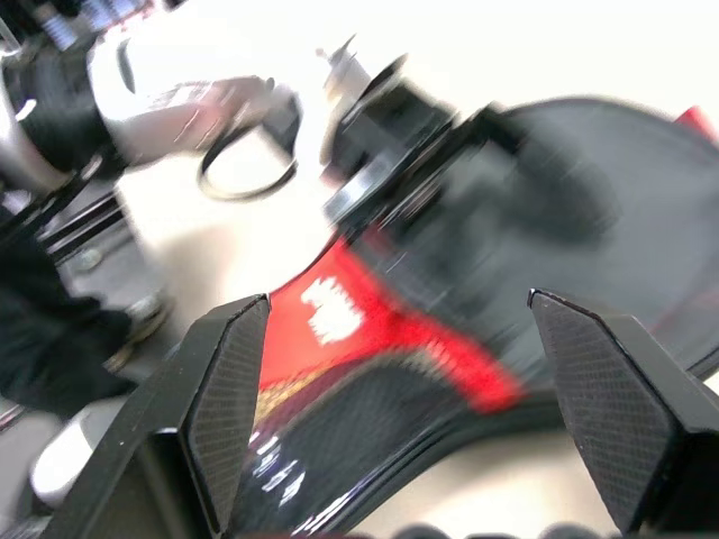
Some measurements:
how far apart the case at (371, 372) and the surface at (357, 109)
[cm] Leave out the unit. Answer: 11.7
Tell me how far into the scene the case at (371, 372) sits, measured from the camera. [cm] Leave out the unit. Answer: 18.7
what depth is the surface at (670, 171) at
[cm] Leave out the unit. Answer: 20.8
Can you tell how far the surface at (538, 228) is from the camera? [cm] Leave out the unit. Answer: 20.5
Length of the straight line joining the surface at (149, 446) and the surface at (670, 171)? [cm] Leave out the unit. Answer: 24.2
